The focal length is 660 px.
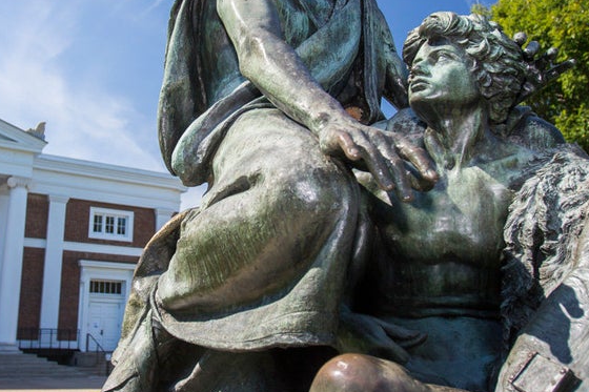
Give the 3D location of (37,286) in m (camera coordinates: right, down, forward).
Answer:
(-12.44, 4.35, 30.71)

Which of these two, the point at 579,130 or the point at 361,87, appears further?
the point at 579,130

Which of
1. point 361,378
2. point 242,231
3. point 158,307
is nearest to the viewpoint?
point 361,378

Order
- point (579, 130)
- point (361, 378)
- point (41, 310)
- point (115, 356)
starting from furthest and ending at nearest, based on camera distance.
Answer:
1. point (41, 310)
2. point (579, 130)
3. point (115, 356)
4. point (361, 378)

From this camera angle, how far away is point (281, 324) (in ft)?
5.00

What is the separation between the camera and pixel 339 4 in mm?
2501

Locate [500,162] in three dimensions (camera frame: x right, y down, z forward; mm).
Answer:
(545, -97, 1872)

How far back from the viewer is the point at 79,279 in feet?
105

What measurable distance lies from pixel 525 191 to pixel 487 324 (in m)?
0.35

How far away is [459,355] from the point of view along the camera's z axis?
170 cm

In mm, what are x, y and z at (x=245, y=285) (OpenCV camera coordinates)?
(-125, 213, 1603)

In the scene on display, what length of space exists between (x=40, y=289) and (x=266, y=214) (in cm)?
3193

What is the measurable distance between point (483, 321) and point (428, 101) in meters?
0.60

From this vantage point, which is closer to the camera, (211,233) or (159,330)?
(211,233)

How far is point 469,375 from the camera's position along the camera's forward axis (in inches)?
64.4

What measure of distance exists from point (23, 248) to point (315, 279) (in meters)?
31.8

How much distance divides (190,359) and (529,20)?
46.6ft

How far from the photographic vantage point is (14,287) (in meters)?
28.7

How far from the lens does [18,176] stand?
97.3ft

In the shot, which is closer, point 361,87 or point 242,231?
point 242,231

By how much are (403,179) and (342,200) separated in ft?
0.53

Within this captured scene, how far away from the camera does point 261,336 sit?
1544 mm

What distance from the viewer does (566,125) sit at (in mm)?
12909
